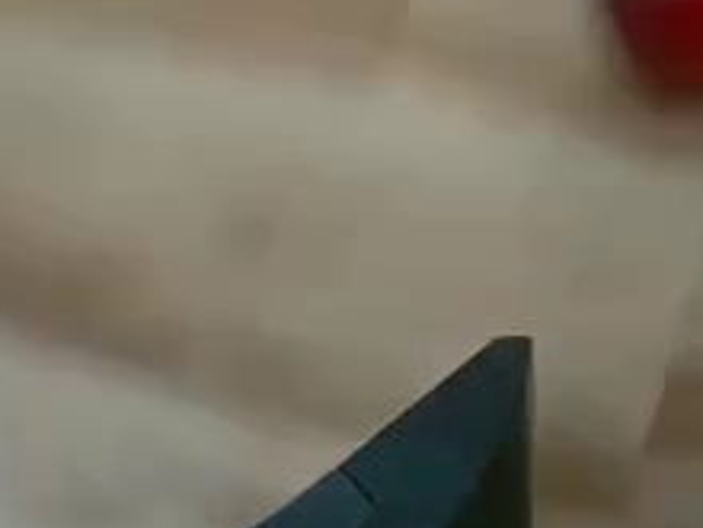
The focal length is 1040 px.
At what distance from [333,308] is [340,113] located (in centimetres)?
3.0

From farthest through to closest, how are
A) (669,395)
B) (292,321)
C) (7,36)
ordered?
(7,36) > (292,321) > (669,395)

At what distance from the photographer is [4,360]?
149 millimetres

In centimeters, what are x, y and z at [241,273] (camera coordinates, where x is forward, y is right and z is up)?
(14.3, -1.4, -0.1)

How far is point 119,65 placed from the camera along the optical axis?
0.166m

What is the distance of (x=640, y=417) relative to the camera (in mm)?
116

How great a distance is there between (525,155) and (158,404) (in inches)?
2.21

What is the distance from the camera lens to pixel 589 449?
0.117 metres

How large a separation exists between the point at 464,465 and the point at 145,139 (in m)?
0.096

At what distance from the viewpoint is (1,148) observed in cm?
16.6

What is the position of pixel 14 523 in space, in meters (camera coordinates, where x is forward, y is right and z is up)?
(0.138, -0.039, -0.031)

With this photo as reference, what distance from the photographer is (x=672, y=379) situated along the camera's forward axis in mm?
116

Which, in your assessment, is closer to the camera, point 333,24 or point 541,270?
point 541,270

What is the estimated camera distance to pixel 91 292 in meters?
0.149

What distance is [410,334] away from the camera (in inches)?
5.14

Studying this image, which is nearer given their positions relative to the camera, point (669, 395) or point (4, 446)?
point (669, 395)

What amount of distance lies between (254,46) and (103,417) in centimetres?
5.7

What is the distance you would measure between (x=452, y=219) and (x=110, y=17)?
69mm

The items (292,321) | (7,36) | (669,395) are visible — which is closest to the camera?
(669,395)

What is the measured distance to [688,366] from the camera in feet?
0.382

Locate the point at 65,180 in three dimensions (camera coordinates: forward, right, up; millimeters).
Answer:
(159, -39, 12)

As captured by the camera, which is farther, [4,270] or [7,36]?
[7,36]
